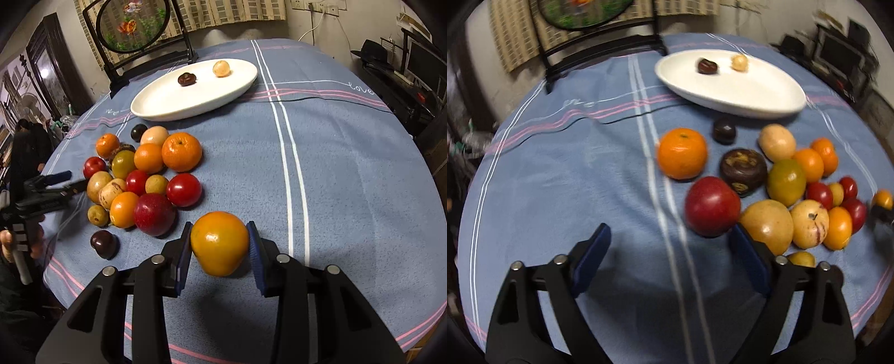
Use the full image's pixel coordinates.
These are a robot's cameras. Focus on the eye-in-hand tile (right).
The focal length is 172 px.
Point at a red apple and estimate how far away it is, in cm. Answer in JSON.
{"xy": [712, 206], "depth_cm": 10.5}
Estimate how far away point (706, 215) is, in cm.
10.4
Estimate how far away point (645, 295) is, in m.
0.10
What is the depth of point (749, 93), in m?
0.23
